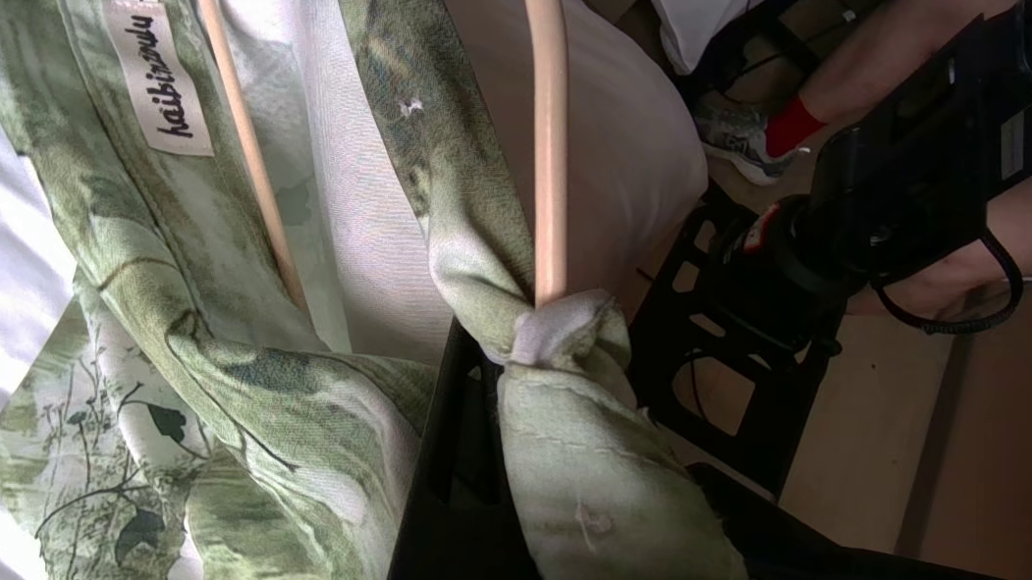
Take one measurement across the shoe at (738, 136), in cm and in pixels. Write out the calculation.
Actual size: about 22.7 cm
Edges: (695, 110), (787, 167)
Size in pixels = sqrt((787 - 695)^2 + (167 - 110)^2) = 108 px
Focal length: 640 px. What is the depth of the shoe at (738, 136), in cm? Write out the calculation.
Distance = focal length * actual size / size in pixels = 640 * 22.7 / 108 = 134.5 cm
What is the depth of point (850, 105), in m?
1.162
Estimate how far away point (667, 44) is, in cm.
115.4
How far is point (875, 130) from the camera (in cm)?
36.7
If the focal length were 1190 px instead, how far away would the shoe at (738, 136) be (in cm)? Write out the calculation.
Distance = focal length * actual size / size in pixels = 1190 * 22.7 / 108 = 250.1 cm
